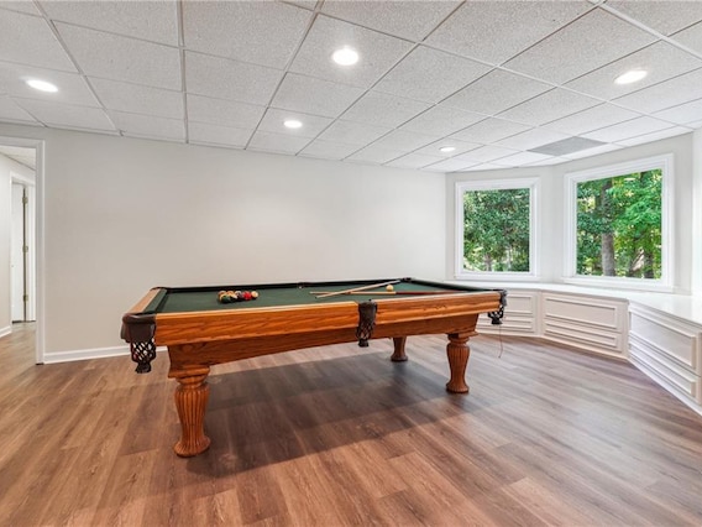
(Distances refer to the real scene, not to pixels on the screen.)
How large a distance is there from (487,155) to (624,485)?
3674mm

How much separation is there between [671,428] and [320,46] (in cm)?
325

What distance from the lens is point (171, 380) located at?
299 cm

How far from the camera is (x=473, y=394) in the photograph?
2.73m

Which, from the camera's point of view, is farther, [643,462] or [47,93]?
[47,93]

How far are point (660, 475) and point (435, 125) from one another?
300cm

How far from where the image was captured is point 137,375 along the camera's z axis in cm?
316

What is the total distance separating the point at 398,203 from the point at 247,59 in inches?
129

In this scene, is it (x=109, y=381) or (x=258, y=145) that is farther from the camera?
(x=258, y=145)

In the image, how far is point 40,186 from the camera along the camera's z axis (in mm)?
3433

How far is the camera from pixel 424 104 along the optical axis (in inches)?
111

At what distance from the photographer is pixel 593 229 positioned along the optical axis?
451 cm

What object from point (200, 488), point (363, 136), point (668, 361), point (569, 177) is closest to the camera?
point (200, 488)

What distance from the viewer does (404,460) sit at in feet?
6.12

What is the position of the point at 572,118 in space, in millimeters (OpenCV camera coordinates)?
(2046, -1339, 3103)

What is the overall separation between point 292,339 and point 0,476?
5.20 ft

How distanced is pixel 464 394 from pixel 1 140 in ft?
15.9

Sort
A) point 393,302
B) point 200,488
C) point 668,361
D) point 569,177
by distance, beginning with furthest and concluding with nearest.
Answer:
point 569,177, point 668,361, point 393,302, point 200,488

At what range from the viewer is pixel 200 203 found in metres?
4.02

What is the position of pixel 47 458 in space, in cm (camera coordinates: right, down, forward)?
(-168, 108, 190)

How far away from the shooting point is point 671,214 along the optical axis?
12.1ft

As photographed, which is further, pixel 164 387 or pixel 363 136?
pixel 363 136

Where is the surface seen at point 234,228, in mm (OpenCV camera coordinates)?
(-1430, -433, 4181)
